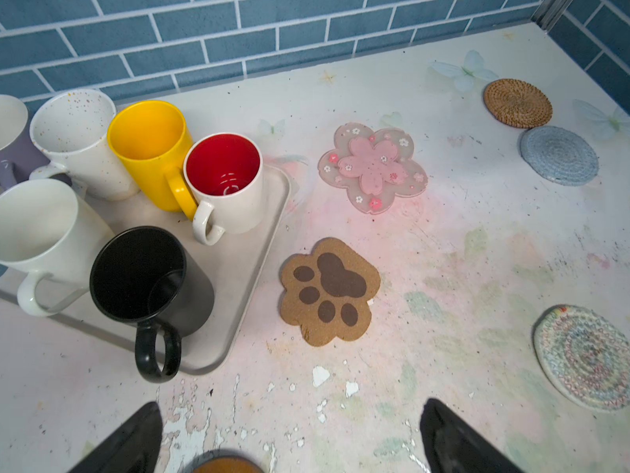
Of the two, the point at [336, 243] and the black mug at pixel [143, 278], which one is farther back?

The point at [336, 243].

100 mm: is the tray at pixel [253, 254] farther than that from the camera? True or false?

True.

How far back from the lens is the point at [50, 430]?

Approximately 233 mm.

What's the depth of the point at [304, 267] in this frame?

Approximately 327 mm.

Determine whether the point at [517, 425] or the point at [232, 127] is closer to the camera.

The point at [517, 425].

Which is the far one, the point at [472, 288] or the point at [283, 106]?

The point at [283, 106].

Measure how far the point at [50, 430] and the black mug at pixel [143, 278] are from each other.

Approximately 165 mm.

